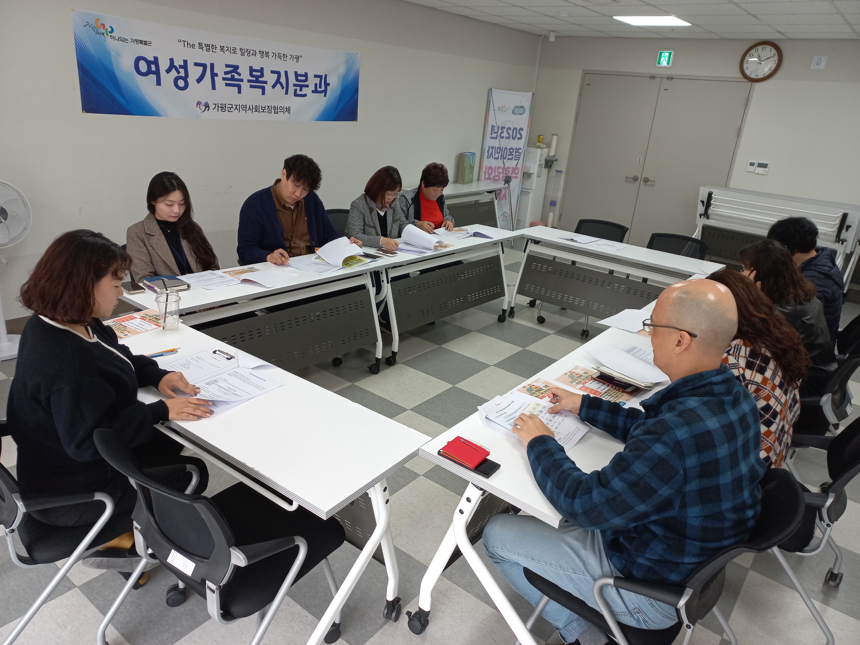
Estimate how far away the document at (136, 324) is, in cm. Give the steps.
Opposite edges: (114, 329), (160, 315)
Physical size parallel to the image plane ≈ 19.4 cm
Apparent size = √((160 - 114)² + (329 - 315)²) = 48 px
Focal length ≈ 620 px
Depth = focal length · physical size / apparent size = 620 · 19.4 / 48 = 250.6 cm
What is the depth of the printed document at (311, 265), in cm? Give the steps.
Opposite edges: (290, 257), (340, 269)
Physical size parallel to the image plane ≈ 28.4 cm
Apparent size = √((340 - 290)² + (269 - 257)²) = 51 px
Depth = focal length · physical size / apparent size = 620 · 28.4 / 51 = 345.3 cm
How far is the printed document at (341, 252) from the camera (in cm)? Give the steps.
Opposite edges: (316, 253), (362, 250)
Physical size parallel to the image plane ≈ 27.1 cm
Apparent size = √((362 - 316)² + (253 - 250)²) = 46 px
Depth = focal length · physical size / apparent size = 620 · 27.1 / 46 = 365.3 cm
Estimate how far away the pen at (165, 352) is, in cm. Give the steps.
Opposite edges: (146, 356), (179, 349)
Physical size parallel to the image plane ≈ 12.1 cm
Apparent size = √((179 - 146)² + (356 - 349)²) = 34 px
Depth = focal length · physical size / apparent size = 620 · 12.1 / 34 = 220.6 cm
